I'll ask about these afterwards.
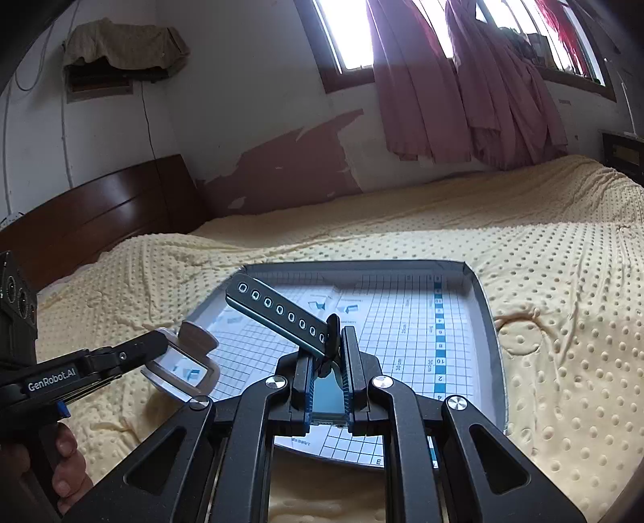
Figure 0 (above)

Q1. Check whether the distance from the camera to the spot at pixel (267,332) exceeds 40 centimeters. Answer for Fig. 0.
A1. no

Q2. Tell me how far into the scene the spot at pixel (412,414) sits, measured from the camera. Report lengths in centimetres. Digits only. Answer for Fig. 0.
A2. 6.4

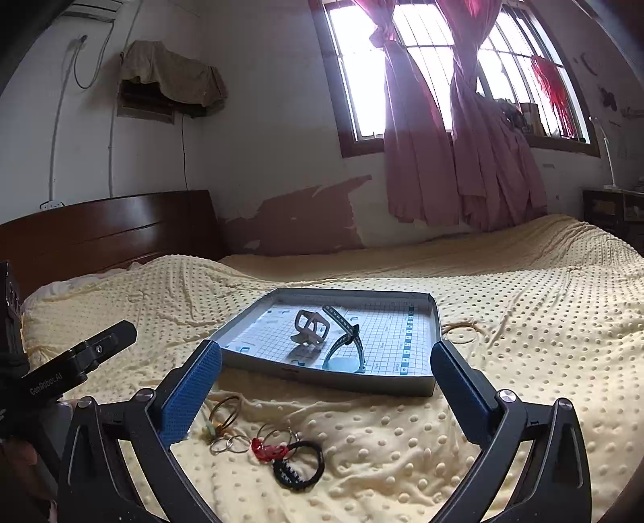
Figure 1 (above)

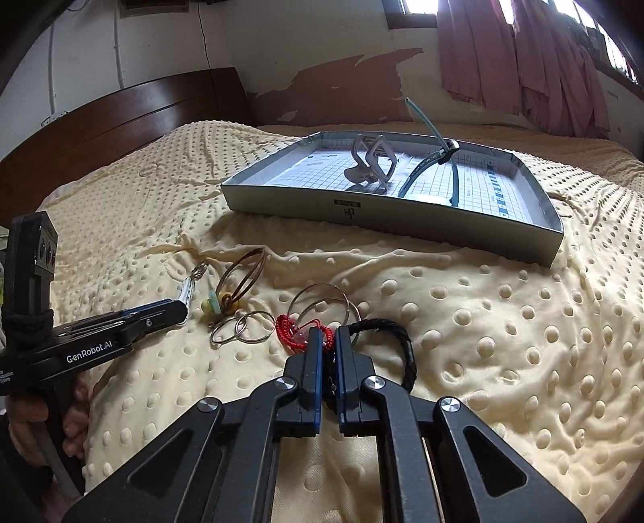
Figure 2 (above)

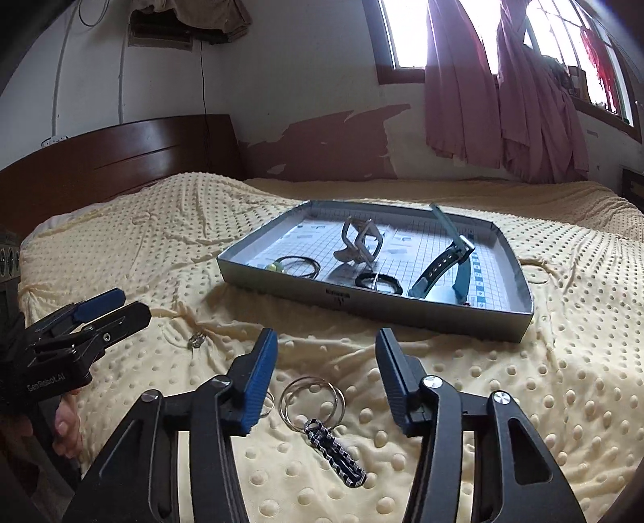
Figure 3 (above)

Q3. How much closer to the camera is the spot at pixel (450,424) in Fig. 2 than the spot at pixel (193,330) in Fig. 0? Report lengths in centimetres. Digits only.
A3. 10.1

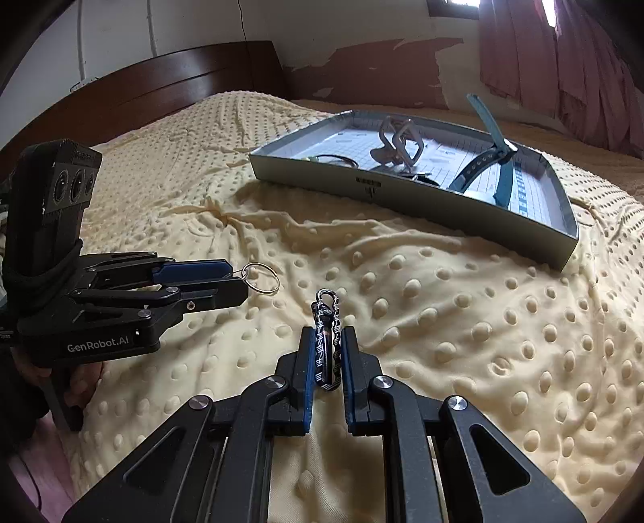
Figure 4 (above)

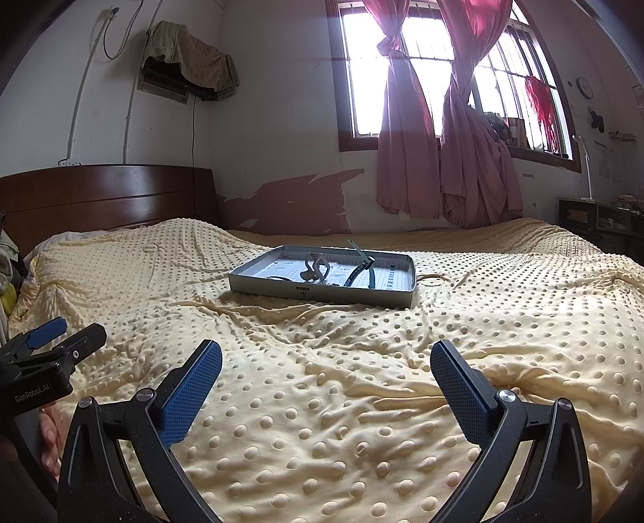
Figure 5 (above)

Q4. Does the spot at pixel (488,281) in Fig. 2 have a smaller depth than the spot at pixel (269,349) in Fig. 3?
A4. no

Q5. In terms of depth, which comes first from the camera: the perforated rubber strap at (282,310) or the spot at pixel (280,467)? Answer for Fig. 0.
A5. perforated rubber strap at (282,310)

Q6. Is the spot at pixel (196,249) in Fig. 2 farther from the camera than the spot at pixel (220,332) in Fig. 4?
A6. yes

